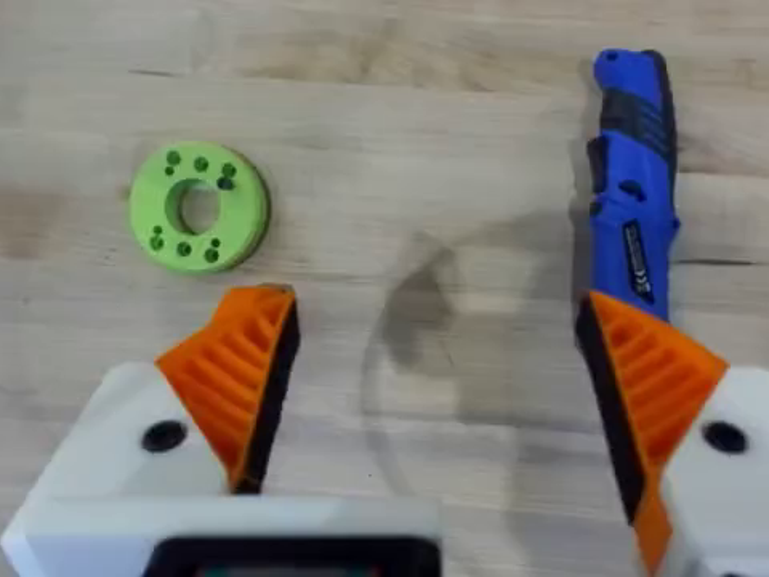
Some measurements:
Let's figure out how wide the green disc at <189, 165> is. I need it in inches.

roughly 3.6 inches

